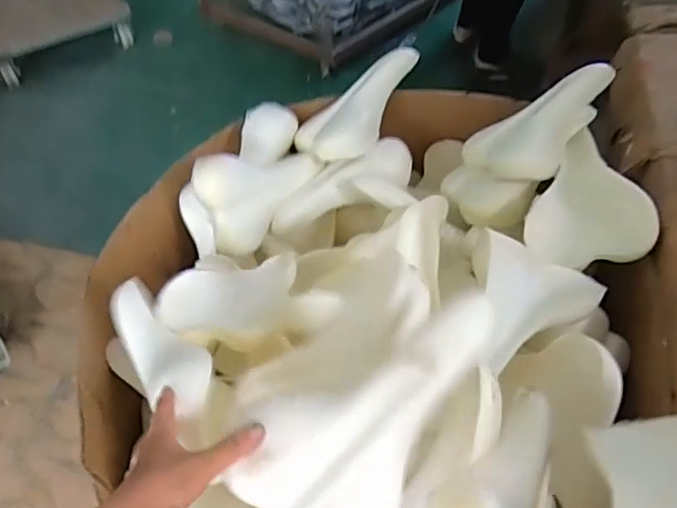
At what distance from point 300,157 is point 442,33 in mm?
1469

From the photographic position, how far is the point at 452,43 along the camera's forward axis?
7.339 ft

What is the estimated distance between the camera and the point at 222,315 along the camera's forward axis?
2.376 ft

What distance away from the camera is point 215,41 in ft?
8.106

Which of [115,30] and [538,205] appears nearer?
[538,205]

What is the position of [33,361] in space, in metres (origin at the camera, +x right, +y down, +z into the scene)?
(-0.784, 0.276, 1.515)

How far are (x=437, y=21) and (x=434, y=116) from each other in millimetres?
1315

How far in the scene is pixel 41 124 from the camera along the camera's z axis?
2.099 metres

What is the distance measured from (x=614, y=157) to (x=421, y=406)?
0.608 metres

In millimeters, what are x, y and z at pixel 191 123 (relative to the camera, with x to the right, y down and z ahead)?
(-542, -480, 2176)

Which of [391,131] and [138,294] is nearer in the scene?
[138,294]

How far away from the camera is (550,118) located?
2.947 feet

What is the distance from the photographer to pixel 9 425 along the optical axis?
135.1 cm

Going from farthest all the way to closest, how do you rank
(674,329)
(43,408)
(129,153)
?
(129,153) > (43,408) > (674,329)

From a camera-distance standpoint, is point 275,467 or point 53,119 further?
point 53,119

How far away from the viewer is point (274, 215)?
3.122ft

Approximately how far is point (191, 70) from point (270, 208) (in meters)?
1.675

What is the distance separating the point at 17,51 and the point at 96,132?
1.799 ft

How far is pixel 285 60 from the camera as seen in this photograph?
2382 mm

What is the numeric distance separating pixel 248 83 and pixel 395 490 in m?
2.041

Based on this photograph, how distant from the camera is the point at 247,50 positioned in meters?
2.420

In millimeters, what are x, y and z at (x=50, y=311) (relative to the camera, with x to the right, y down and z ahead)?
(-802, 161, 1642)

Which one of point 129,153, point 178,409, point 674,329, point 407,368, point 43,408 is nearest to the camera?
point 407,368
